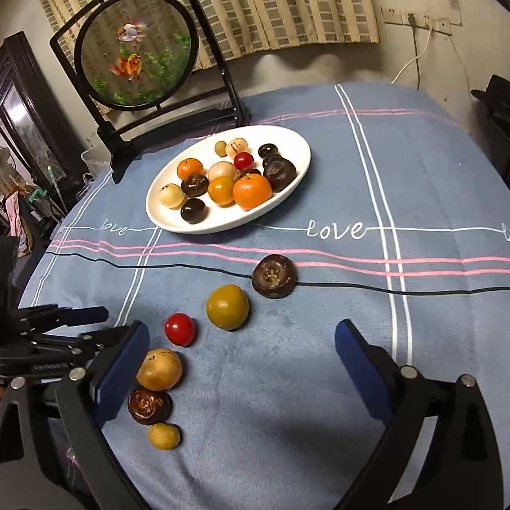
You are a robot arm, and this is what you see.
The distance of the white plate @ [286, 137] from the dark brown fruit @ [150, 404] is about 395 mm.
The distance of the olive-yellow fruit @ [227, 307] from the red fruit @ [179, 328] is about 55 mm.
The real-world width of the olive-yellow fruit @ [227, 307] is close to 40 mm.
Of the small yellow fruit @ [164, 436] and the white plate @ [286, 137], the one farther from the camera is the white plate.
